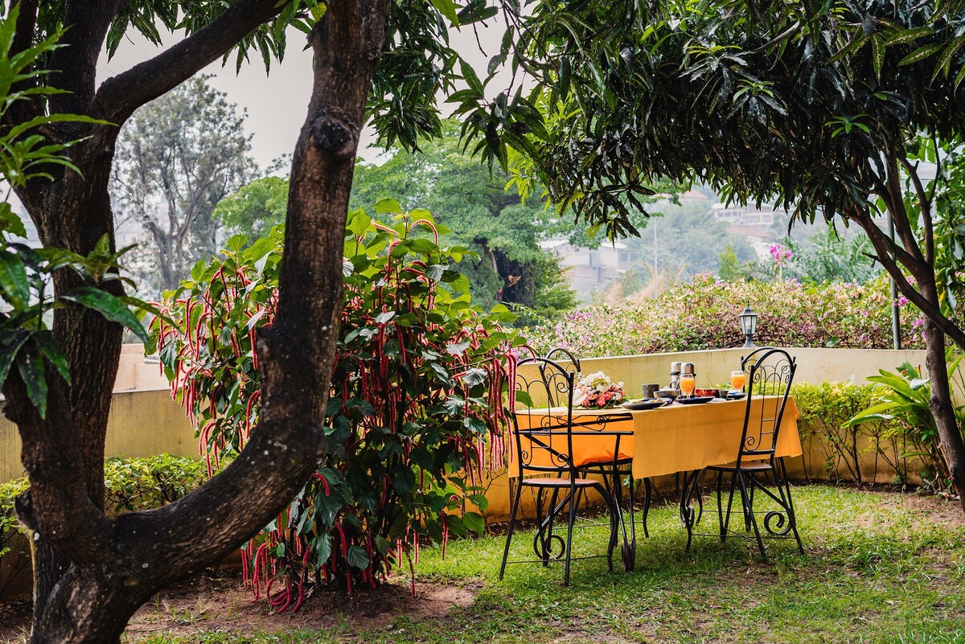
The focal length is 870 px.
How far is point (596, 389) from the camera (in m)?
4.367
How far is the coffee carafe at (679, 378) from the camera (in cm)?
512.9
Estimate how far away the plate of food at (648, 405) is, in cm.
438.7
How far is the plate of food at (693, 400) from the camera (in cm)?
459.8
